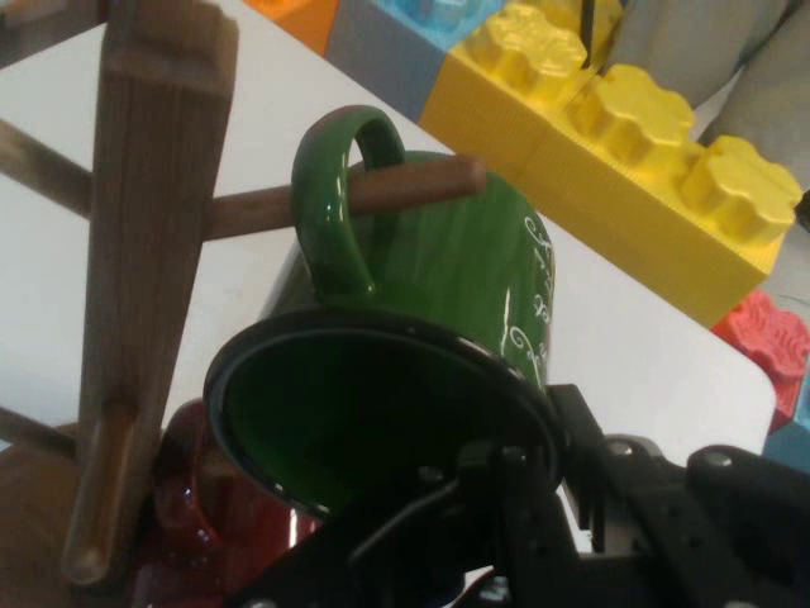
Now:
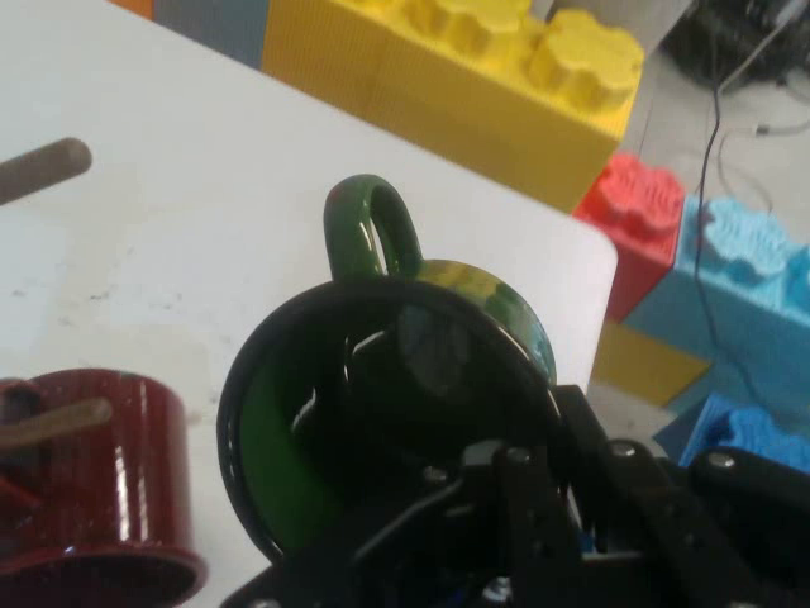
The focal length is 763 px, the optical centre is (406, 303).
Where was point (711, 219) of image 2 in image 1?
out of view
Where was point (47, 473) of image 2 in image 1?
[227, 511]
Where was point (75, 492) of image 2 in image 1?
[255, 539]
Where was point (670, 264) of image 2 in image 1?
[789, 415]
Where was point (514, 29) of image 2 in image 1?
[677, 145]
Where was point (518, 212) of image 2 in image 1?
[677, 328]
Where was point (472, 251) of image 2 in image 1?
[628, 360]
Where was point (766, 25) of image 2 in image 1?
out of view
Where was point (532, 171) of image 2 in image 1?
[663, 289]
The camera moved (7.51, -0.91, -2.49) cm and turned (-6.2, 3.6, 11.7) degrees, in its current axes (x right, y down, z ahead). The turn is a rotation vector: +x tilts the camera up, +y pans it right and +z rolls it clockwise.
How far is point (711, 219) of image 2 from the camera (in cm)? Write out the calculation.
Same point in image 1: out of view, so can't triangulate
Depth ≈ 101.9 cm
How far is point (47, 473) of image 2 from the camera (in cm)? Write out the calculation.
Same point in image 1: (227, 511)
Lens distortion: small
Corrected for the turn = (227, 511) rotated by (6.2, -3.6, -11.7) degrees = (219, 464)
Disparity in x = 219 − 47 = 172 px
Pixels from centre = 219 − 406 = -187 px
Depth = (focal length × move right − pixels from centre × move ahead) ÷ disparity = (763 × 7.51 − (-187) × (-2.49)) ÷ 172 = (5730.13 − 465.63) ÷ 172 = 5264.5 ÷ 172 = 30.6 cm
